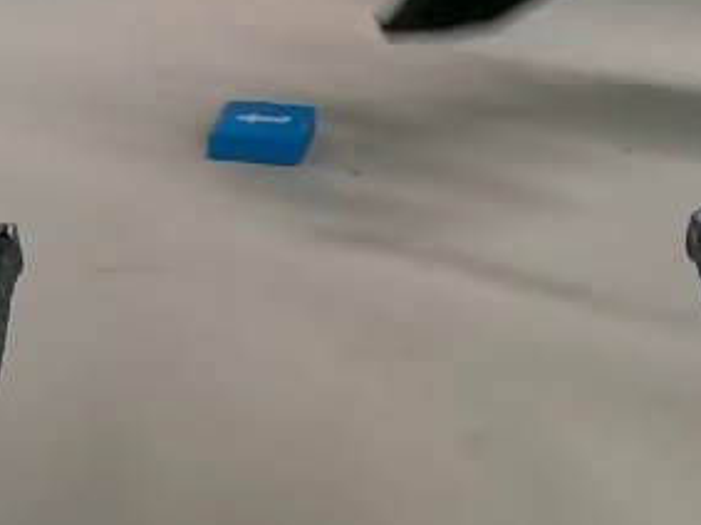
Depth of the spot at [454, 216] from the viewer? [cm] No need to be exact. Leave out the unit.
29
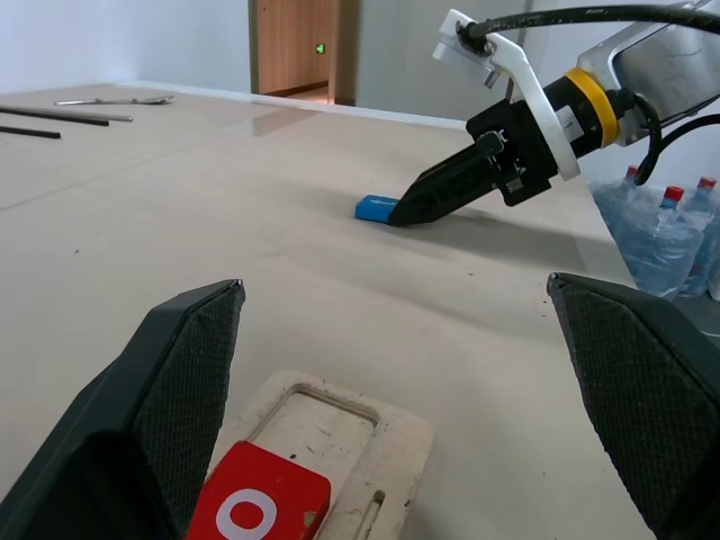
Depth of the spot at [394, 232] from the viewer? [cm] No need to be exact. Leave out the unit.
30
